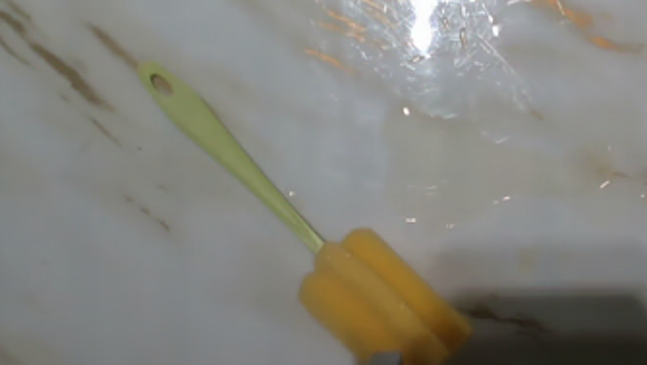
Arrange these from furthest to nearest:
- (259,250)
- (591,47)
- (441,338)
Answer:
(259,250)
(591,47)
(441,338)

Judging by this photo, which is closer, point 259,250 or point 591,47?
point 591,47

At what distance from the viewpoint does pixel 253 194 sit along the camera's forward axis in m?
0.434

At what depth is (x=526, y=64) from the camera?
1.361 feet

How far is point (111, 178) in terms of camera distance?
0.444 meters

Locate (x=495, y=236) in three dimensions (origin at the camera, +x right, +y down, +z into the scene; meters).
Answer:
(0.084, 0.027, 0.421)

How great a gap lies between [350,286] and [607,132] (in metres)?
0.146

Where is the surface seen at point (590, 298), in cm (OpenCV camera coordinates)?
(13.0, 5.7, 41.7)

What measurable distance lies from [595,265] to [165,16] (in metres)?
0.242

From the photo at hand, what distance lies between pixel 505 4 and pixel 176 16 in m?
0.160

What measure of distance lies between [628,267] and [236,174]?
197 mm

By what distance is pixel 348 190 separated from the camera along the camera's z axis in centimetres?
42.9

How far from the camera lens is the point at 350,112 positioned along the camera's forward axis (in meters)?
0.427

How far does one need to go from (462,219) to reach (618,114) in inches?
3.62

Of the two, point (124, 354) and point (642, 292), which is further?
point (124, 354)

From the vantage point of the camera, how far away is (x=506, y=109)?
16.44 inches

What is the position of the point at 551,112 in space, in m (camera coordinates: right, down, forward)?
(0.111, -0.034, 0.415)

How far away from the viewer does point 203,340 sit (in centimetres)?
44.4

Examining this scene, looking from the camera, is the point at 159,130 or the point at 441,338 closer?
the point at 441,338

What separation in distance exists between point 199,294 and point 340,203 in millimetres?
82

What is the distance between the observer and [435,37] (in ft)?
1.378

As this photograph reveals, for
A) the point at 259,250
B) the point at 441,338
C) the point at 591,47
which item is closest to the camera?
the point at 441,338

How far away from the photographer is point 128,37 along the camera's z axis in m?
0.439
